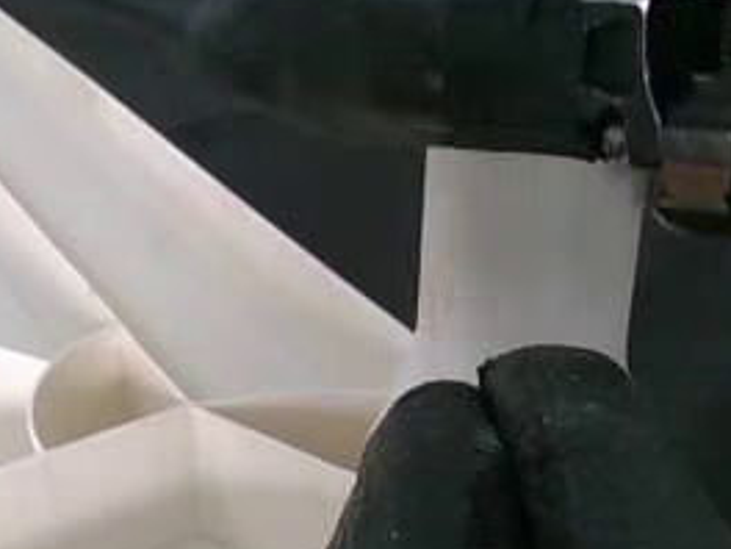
front-most of point (463, 397), point (366, 128) - Point (463, 397).
point (380, 511) range from camera - 7.2 centimeters.
depth to point (605, 323) - 17.3 centimeters.
farthest of point (17, 492) and point (281, 278) - Point (281, 278).
depth to point (178, 525) - 20.8 centimeters.
